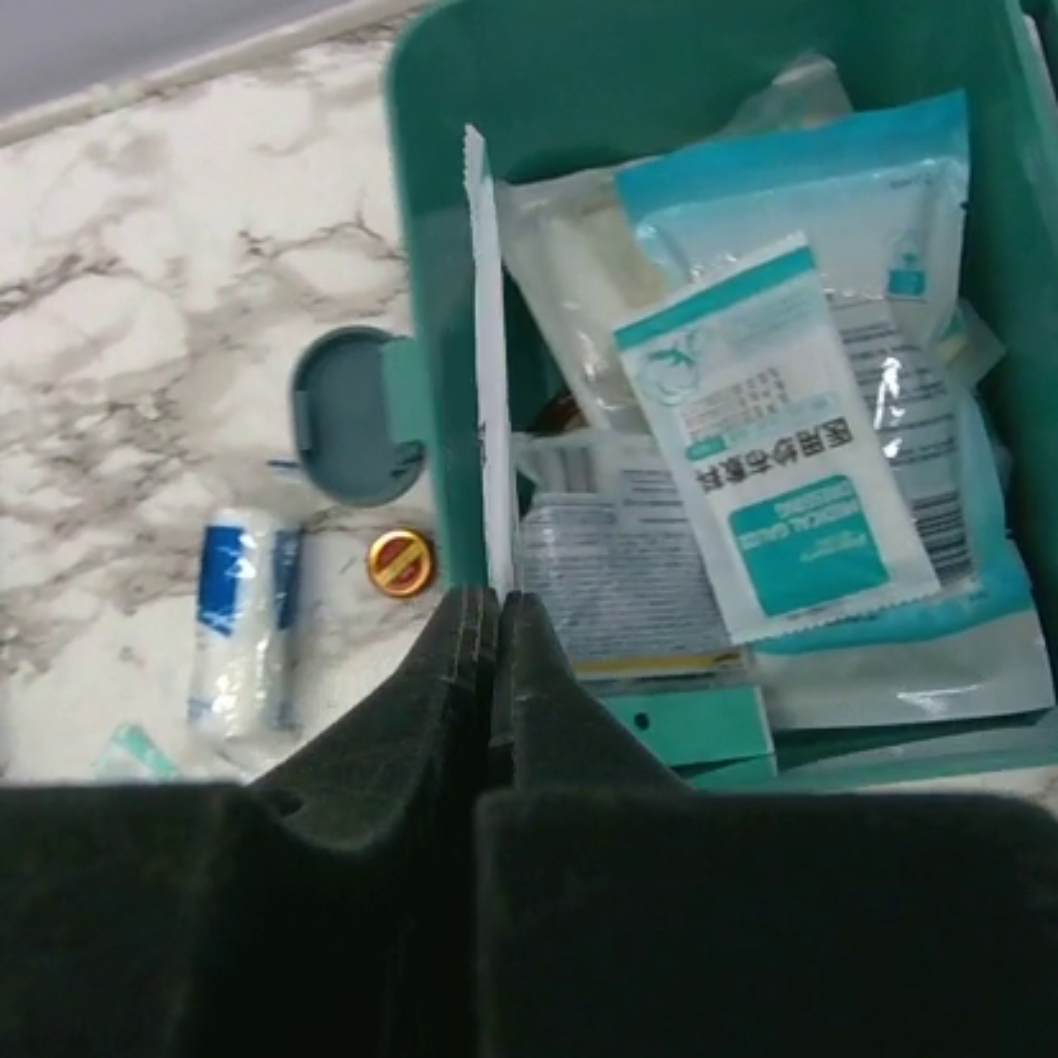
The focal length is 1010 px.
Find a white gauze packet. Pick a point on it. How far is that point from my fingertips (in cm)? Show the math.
Where the fingertips would meet: at (500, 619), depth ≈ 14.9 cm
White gauze packet: at (739, 366), depth ≈ 27.3 cm
Ahead = object depth - fingertip depth = 27.3 - 14.9 = 12.4 cm
Right of the fingertips ≈ 6.0 cm
Down from the fingertips ≈ -5.2 cm
Total distance = sqrt(ahead^2 + right^2 + down^2) = sqrt(12.4^2 + 6.0^2 + (-5.2)^2) = 14.7 cm
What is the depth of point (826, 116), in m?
0.307
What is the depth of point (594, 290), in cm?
31.0
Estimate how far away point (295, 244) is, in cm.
41.7
